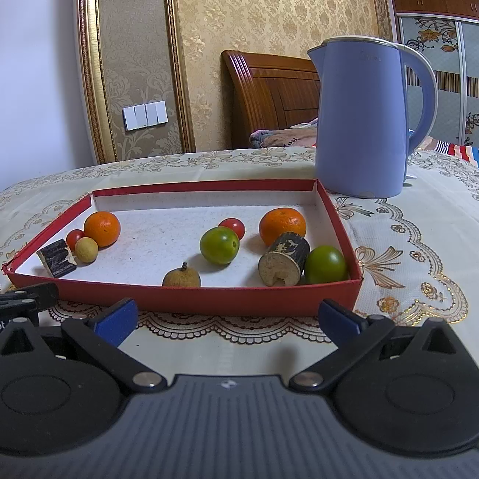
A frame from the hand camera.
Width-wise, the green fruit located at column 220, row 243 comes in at 33 mm.
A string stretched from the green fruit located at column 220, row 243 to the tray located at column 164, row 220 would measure 129 mm.
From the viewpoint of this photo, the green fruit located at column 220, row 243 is 234 mm away.
